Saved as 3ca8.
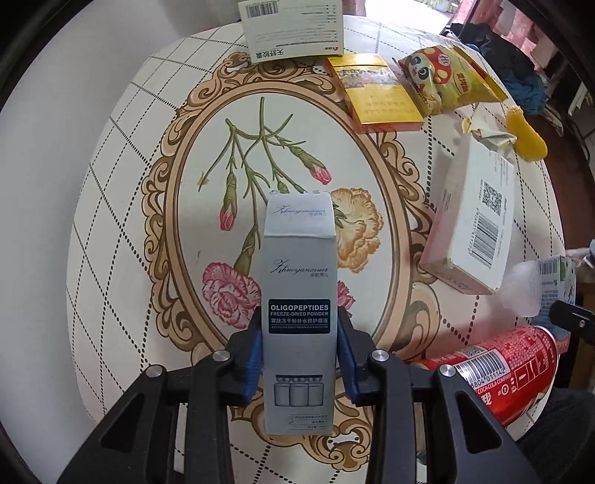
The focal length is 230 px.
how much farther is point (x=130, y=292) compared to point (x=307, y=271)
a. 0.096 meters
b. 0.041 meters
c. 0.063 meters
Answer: b
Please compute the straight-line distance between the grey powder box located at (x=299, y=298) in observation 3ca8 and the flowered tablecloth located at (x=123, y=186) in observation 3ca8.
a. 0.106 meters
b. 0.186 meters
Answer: b
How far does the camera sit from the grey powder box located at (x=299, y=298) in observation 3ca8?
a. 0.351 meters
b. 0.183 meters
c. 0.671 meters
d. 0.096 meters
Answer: d
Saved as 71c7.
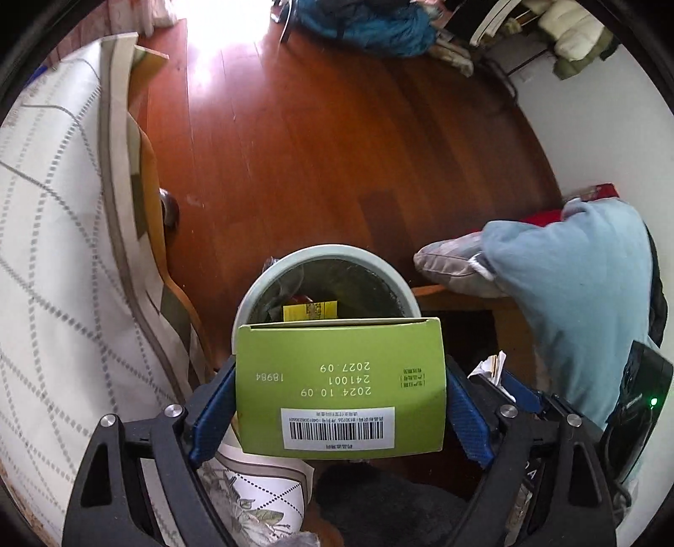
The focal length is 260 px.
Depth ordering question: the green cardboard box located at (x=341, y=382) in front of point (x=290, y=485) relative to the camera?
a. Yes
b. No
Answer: a
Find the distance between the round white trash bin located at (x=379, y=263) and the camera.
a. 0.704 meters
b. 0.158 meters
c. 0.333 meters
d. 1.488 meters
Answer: c
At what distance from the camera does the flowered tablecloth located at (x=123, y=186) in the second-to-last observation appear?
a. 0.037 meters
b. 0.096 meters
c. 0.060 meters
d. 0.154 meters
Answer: d
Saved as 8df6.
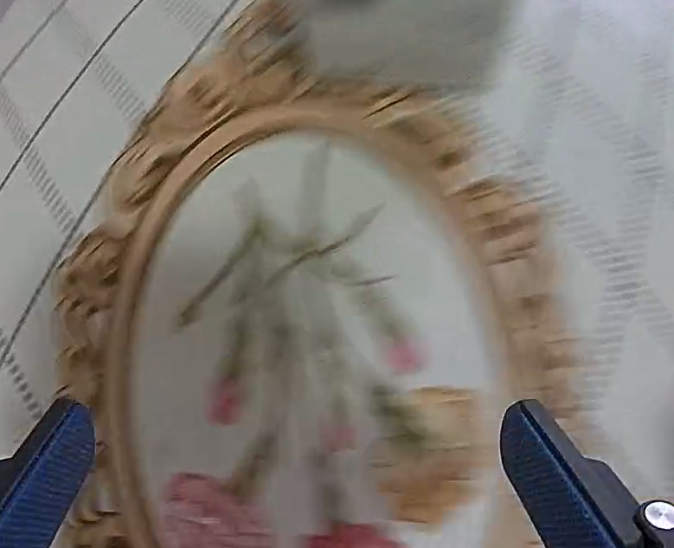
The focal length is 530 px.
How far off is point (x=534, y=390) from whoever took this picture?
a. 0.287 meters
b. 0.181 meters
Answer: b
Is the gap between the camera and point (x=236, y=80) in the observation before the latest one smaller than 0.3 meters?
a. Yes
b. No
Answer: b
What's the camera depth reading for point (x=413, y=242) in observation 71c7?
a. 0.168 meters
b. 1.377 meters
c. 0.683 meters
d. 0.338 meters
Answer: c
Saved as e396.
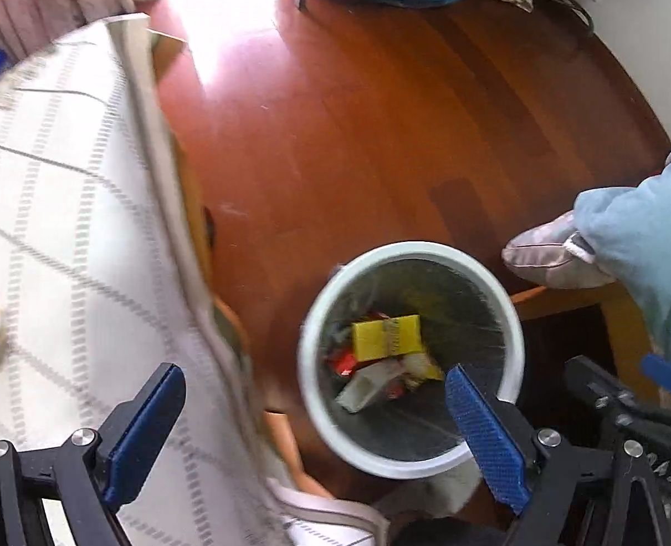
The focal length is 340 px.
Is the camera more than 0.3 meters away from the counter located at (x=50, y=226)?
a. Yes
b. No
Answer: b
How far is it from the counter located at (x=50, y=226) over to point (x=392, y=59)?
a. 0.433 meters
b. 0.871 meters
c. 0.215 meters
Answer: b
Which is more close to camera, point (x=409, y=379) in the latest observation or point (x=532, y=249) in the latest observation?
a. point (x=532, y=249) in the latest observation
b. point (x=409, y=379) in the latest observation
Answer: a
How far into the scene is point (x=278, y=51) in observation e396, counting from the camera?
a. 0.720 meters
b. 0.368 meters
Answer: a
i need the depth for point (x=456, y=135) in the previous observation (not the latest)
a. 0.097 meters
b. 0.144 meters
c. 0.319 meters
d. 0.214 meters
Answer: d
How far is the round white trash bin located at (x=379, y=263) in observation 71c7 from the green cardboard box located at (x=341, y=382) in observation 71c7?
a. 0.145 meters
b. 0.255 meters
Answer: b
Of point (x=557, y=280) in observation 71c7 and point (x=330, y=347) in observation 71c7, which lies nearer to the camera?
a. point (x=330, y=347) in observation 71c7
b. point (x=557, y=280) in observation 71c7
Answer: a
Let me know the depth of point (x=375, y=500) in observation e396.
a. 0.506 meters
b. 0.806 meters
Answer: a
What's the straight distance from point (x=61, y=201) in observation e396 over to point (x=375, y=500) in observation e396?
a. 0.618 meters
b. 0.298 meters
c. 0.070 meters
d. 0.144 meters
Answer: a
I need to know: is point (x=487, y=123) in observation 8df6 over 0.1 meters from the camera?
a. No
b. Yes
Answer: b
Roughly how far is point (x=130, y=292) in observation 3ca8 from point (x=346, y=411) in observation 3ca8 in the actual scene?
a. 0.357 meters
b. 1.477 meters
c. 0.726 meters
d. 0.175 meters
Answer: d
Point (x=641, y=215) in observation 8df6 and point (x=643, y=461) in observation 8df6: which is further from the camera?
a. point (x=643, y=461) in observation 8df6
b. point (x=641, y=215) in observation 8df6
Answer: b
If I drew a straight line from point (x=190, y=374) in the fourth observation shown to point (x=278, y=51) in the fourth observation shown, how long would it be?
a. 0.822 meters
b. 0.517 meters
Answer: a
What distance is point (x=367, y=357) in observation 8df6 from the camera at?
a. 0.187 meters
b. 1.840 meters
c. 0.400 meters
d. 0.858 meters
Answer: a
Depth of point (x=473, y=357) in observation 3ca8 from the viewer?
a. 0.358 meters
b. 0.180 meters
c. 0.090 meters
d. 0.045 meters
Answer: c
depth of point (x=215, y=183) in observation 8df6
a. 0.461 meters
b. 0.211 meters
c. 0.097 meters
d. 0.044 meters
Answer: b
